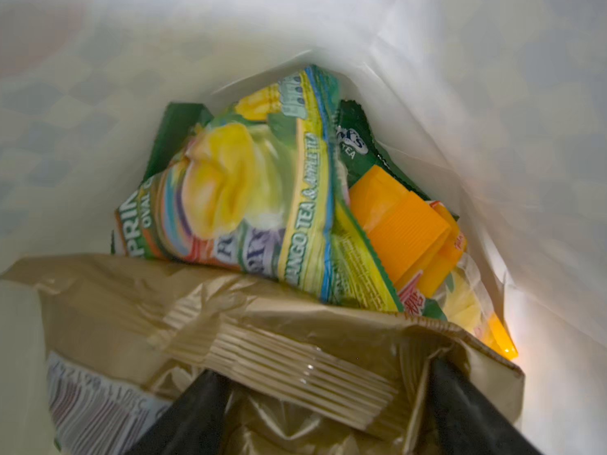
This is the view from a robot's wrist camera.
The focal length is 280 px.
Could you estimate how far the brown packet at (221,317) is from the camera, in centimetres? Approximately 9.4 cm
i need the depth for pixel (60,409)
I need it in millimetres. Approximately 109 mm
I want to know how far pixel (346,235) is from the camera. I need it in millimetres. Approximately 108 mm
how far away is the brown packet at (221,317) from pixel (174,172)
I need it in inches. Approximately 2.5 in
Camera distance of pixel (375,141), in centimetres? Approximately 16.8 cm
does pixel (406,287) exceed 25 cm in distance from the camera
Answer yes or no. No
